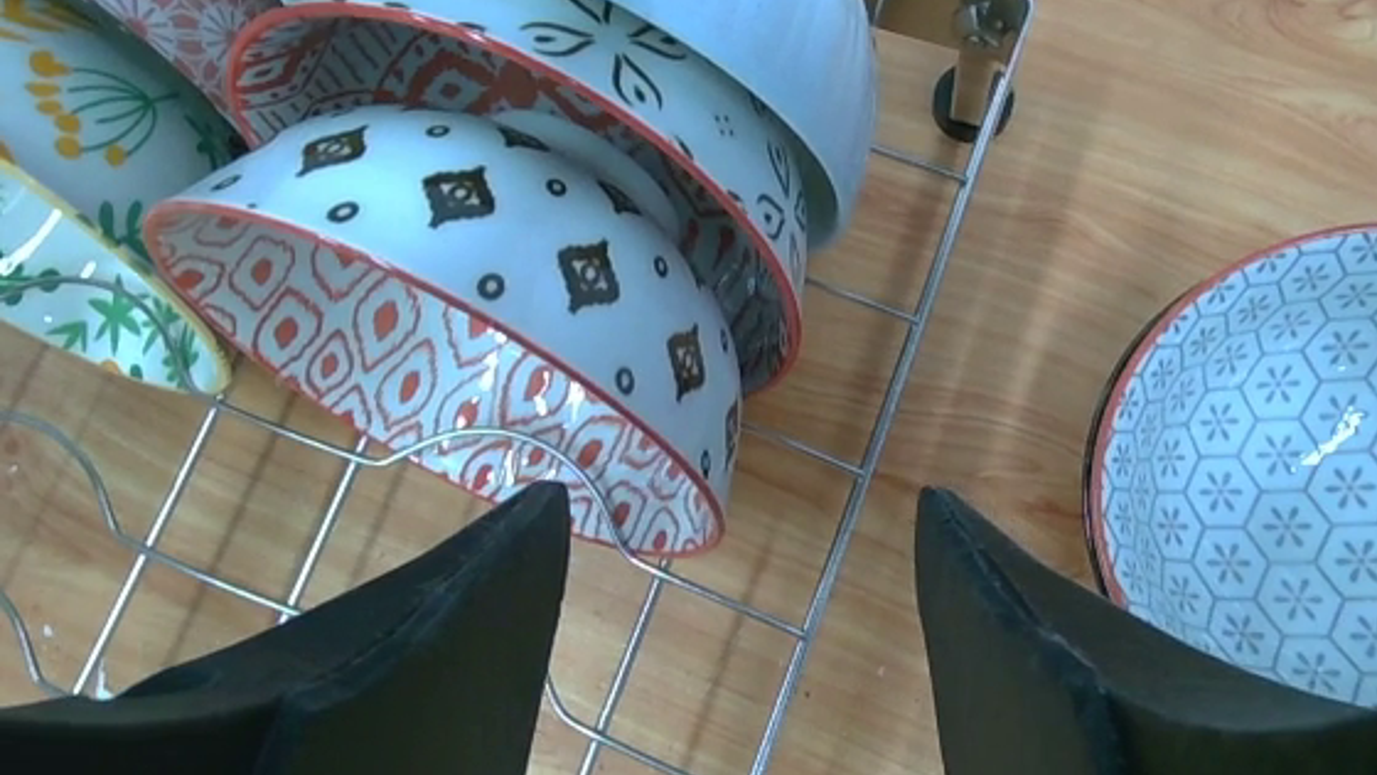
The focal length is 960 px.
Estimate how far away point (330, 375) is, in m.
0.22
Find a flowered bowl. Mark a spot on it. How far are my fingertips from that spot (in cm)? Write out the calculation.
Where the fingertips would meet: pixel (738, 511), depth ≈ 14.9 cm
Flowered bowl: pixel (419, 266), depth ≈ 13.2 cm
Forward = object depth − fingertip depth = 13.2 − 14.9 = -1.7 cm
Right of the fingertips ≈ -4.3 cm
Down from the fingertips ≈ -3.6 cm
Distance = √(forward² + right² + down²) = √((-1.7)² + (-4.3)² + (-3.6)²) = 5.9 cm
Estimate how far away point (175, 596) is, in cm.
27.6
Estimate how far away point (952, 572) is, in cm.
11.8
